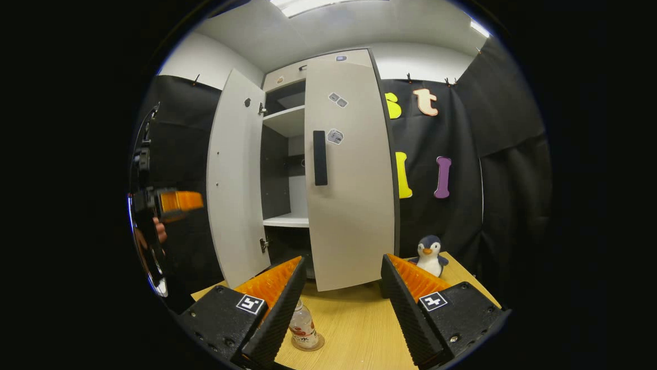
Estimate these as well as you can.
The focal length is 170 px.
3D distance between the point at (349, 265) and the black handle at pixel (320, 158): 31.4cm.
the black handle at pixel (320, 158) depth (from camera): 40.6cm.
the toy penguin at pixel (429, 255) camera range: 46.8cm.
